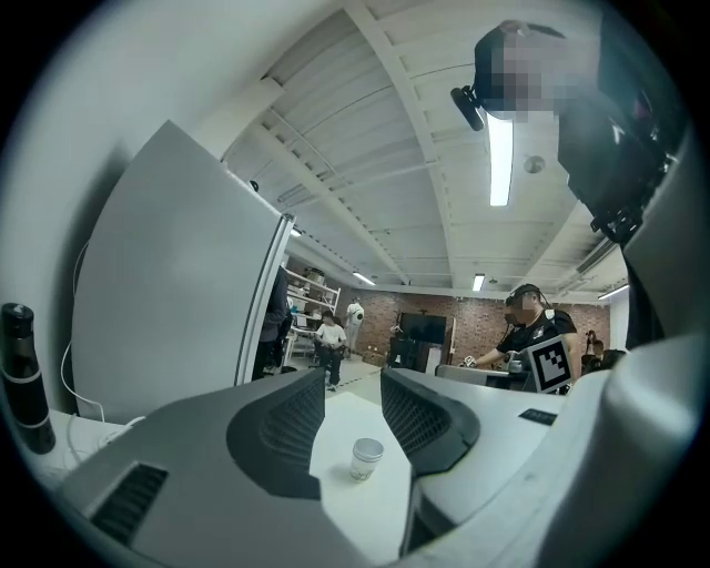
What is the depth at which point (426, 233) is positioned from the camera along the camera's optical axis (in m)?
2.92

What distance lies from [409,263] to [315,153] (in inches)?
136.36

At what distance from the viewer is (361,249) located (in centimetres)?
422.9

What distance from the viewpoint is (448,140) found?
122.7cm

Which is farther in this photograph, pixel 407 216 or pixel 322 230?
pixel 322 230

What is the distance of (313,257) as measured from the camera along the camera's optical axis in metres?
4.65

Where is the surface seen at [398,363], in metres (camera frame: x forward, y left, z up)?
(3.566, -0.995, -1.795)

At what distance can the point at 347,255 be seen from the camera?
483.7 centimetres

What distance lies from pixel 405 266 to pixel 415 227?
1951 millimetres

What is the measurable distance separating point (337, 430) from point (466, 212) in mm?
2834

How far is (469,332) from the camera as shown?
163.77 inches

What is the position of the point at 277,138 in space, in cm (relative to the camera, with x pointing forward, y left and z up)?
(155.9, 94.0, 179.1)

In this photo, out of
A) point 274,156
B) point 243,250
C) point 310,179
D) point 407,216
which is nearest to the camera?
point 243,250

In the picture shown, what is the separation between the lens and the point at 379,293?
5.72 meters

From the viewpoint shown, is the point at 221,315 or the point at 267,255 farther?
the point at 267,255

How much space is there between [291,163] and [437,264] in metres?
3.79

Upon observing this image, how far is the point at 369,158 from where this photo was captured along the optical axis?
1.70 m

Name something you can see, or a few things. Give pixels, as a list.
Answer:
- cup [365, 457]
